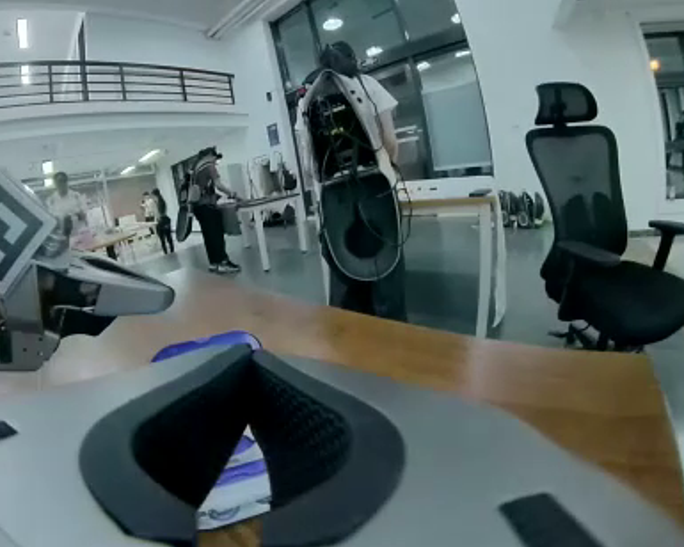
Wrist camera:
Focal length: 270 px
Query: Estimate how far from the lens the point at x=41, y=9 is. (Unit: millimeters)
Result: approximately 1133 millimeters
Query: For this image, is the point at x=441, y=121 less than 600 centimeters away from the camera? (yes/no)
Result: yes
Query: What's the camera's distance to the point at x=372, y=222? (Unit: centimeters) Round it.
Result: approximately 111 centimeters
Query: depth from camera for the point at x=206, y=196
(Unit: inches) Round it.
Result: approximately 101 inches
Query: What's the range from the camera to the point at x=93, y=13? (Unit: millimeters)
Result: approximately 1882 millimeters
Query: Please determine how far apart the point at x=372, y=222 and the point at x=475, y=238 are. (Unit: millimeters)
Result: approximately 2379 millimeters
